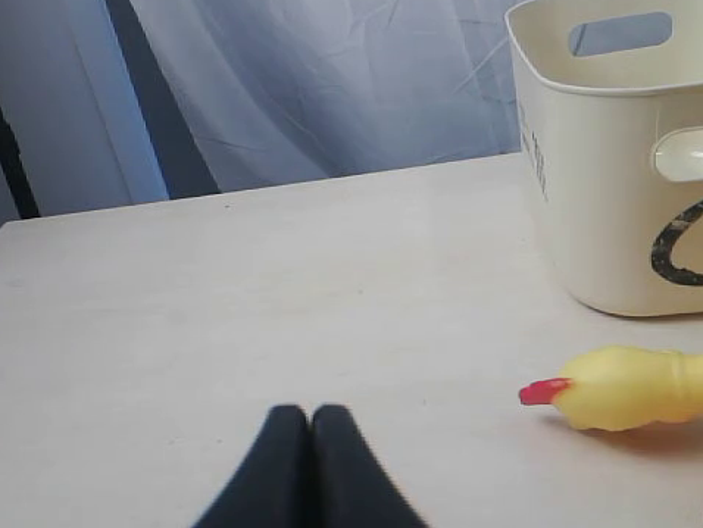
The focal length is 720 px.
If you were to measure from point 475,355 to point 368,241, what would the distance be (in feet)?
0.551

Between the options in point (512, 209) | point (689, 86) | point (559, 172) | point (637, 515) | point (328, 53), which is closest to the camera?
point (637, 515)

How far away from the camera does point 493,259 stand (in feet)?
1.714

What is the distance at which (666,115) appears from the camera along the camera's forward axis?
1.187ft

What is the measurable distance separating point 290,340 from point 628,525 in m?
0.228

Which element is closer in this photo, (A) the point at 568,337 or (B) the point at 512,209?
(A) the point at 568,337

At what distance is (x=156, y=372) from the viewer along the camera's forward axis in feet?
1.524

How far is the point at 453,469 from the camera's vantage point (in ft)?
1.176

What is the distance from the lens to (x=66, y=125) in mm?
1003

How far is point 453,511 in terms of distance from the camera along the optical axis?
337 millimetres

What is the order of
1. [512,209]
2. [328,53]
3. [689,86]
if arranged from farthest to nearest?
1. [328,53]
2. [512,209]
3. [689,86]

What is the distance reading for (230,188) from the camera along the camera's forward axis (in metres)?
1.010

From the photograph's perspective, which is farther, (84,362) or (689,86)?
(84,362)

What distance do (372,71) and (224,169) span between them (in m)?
0.274

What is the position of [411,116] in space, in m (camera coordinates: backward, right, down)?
(-0.846, 0.069, -0.171)

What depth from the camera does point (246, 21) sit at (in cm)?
82.9

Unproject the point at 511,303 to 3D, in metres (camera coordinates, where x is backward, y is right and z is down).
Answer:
(-0.472, 0.102, 0.025)

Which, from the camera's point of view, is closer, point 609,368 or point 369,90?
point 609,368

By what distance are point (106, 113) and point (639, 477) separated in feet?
2.788

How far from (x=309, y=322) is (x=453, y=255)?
0.122 meters

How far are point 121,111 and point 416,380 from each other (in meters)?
0.715

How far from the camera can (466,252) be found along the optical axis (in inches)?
21.11

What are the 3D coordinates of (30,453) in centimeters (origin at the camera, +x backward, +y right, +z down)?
(-41.3, -18.7, 11.1)
